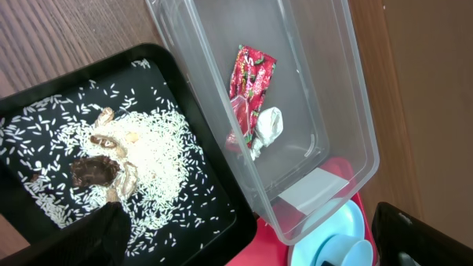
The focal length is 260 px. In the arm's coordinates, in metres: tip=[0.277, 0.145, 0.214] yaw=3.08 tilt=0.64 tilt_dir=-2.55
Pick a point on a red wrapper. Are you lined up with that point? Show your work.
Red wrapper: pixel (255, 63)
Where the gripper would land if lowered straight down: (149, 139)
Gap right in the image ≈ 0.129 m
Gap up in the image ≈ 0.094 m
Image right, in the arm's axes = (cos(yaw), sin(yaw)) = (cos(3.08), sin(3.08)) = (-0.998, 0.062)
Image up, in the arm's axes = (-sin(yaw), cos(yaw)) = (-0.062, -0.998)
Move = gap right * image right + gap up * image up = 0.129 * (-0.998, 0.062) + 0.094 * (-0.062, -0.998) = (-0.135, -0.086) m
New position = tip + move = (0.277, 0.145) + (-0.135, -0.086) = (0.142, 0.059) m
Length of the move = sqrt((-0.135)^2 + (-0.086)^2) = 0.160 m
Lined up (within 0.02 m)? 0.160 >= 0.02, so no
